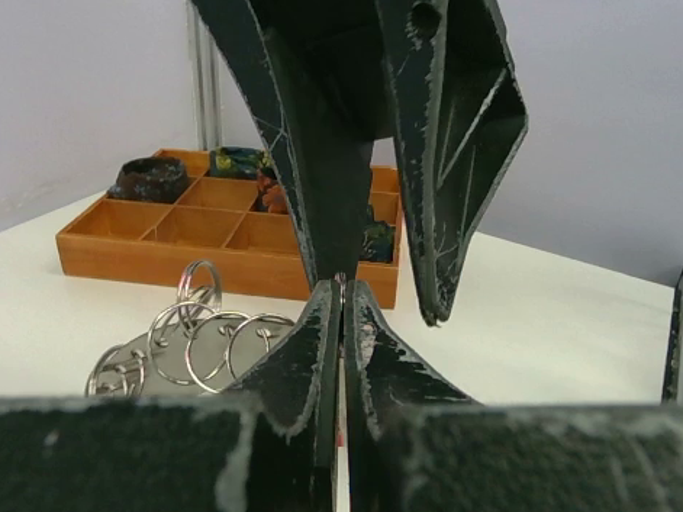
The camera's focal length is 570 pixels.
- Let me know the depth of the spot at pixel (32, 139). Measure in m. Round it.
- 0.70 metres
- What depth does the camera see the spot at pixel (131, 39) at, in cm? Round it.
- 77 centimetres
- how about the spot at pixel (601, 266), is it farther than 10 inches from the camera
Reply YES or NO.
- YES
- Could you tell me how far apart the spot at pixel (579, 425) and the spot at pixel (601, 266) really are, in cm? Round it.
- 76 centimetres
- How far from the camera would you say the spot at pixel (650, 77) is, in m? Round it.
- 0.60 metres
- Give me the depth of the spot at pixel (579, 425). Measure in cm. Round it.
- 3 centimetres
